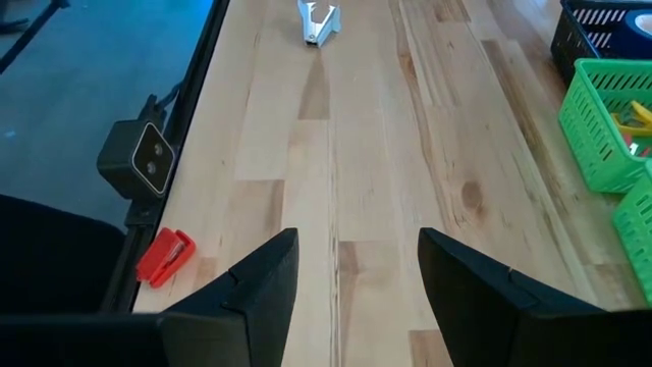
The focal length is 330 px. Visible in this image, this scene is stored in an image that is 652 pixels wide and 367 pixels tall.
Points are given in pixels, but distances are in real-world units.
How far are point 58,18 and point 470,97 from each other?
2.652 metres

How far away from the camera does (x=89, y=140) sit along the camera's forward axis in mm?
1439

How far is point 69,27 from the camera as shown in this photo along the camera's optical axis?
1.958m

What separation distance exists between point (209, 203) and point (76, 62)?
6.800 feet

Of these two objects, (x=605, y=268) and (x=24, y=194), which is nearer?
(x=605, y=268)

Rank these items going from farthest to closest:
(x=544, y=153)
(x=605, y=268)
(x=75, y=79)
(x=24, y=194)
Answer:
(x=75, y=79)
(x=24, y=194)
(x=544, y=153)
(x=605, y=268)

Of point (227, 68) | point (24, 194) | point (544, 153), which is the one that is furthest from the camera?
point (24, 194)

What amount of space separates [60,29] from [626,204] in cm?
268.0

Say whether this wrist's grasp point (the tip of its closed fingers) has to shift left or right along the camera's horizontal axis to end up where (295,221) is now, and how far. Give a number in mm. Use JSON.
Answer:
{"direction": "left", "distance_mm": 39}

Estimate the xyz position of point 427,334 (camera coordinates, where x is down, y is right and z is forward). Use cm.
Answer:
(9.8, 6.2, 21.3)

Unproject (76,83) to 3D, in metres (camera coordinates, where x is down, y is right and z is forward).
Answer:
(-0.512, -1.302, 1.658)

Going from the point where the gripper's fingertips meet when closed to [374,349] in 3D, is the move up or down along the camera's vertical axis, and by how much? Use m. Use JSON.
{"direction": "down", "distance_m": 0.087}

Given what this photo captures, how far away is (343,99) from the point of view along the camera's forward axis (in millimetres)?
336

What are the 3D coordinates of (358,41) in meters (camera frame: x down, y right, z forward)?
(-0.170, 0.031, 0.393)

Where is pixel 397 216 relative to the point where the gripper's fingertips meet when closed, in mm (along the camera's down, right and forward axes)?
(8, 41, 152)

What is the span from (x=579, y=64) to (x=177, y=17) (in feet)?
7.378

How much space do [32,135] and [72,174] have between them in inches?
14.31

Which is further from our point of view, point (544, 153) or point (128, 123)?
point (544, 153)

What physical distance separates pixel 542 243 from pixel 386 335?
5.51 inches

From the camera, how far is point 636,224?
229mm

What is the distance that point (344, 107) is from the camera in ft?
1.082

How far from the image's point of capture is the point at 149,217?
0.841ft

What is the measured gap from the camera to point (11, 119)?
60.05 inches

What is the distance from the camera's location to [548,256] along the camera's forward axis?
0.796 ft

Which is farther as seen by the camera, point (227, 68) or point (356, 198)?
point (227, 68)

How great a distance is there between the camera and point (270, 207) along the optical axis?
0.266m

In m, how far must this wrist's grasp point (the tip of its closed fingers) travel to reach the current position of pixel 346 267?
0.136
